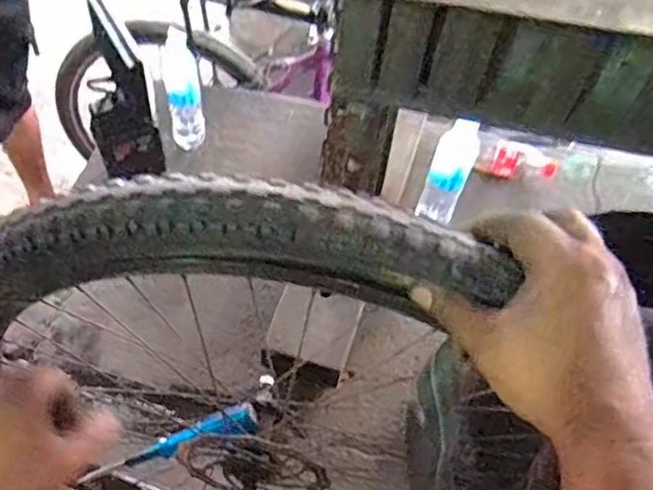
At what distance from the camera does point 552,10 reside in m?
0.64

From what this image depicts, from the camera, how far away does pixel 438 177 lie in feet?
3.53

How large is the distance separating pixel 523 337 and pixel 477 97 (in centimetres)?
42.7

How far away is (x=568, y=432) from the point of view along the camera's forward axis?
32.9 centimetres

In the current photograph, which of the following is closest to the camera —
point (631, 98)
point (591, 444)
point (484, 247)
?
point (591, 444)

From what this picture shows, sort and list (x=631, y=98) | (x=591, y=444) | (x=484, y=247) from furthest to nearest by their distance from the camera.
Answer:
1. (x=631, y=98)
2. (x=484, y=247)
3. (x=591, y=444)

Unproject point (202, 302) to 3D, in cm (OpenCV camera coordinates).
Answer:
(-20.7, 9.9, 102.5)

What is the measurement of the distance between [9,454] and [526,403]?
0.31m

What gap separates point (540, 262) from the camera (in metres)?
0.36

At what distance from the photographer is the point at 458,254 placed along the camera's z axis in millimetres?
375

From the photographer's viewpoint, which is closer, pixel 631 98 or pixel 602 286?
pixel 602 286

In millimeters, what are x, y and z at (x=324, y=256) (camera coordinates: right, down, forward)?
(-3, 9, 371)

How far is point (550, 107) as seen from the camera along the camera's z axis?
73.0 cm

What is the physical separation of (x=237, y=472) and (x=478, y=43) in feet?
1.56

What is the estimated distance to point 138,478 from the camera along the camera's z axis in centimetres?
75.5

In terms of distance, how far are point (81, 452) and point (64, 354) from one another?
638 millimetres

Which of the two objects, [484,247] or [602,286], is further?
[484,247]

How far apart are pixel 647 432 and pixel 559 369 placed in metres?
0.05

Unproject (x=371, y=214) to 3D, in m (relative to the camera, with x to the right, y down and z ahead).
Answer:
(0.023, -0.014, 0.367)

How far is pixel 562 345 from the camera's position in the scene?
0.34m

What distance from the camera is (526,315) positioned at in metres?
0.36

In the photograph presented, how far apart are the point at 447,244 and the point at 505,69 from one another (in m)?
0.40

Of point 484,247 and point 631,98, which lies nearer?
point 484,247
